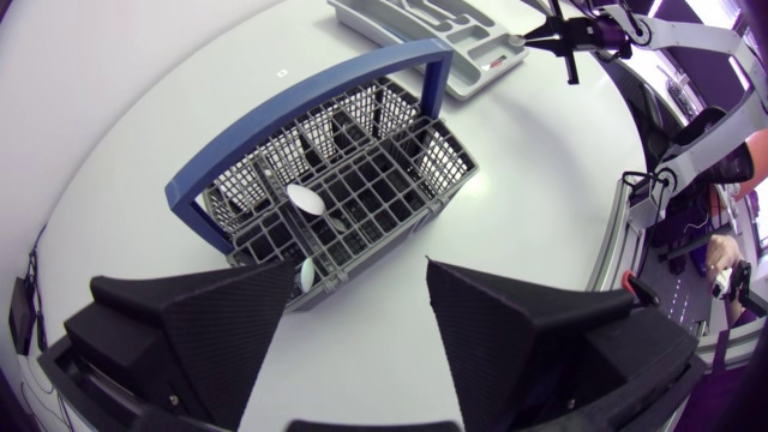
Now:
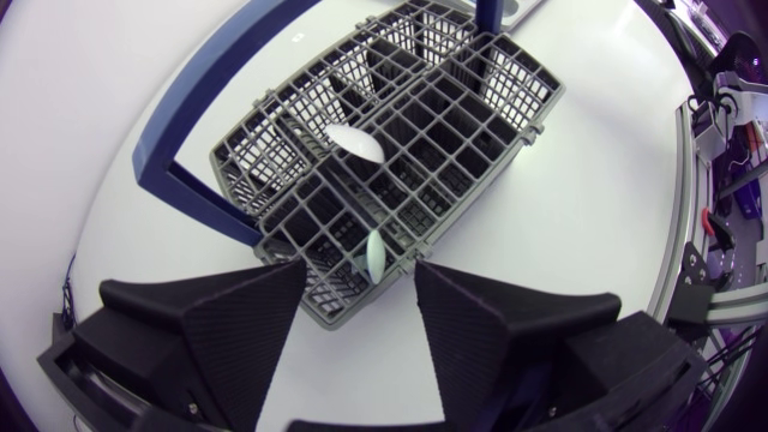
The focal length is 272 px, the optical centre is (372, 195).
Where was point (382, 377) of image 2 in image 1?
[309, 373]
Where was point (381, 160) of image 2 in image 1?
[321, 212]
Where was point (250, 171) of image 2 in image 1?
[231, 198]
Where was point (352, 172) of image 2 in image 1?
[301, 215]
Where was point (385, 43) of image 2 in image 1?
[345, 115]
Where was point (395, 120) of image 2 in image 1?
[338, 182]
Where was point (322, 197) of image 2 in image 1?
[279, 228]
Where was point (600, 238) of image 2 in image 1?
hidden
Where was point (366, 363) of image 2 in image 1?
[298, 359]
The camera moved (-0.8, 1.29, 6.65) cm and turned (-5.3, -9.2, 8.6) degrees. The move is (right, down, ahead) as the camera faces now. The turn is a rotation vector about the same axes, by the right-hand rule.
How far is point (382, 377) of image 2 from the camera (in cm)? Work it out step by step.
In image 1: (309, 373)
Lens distortion: too large to triangulate
Depth by eye ~ 21.3 cm
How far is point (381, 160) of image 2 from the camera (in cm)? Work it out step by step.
In image 1: (321, 212)
Lens distortion: small
Without the rotation = (321, 212) rotated by (5.3, 9.2, -8.6) degrees = (366, 191)
Parallax in y = 191 - 160 = 31 px
Pixels from centre = 191 - 195 = -4 px
Depth = (focal length * move down - pixels from centre * move ahead) / parallax = (272 * 1.29 - (-4) * 6.65) / 31 = (350.88 - (-26.6)) / 31 = 377.48 / 31 = 12.2 cm
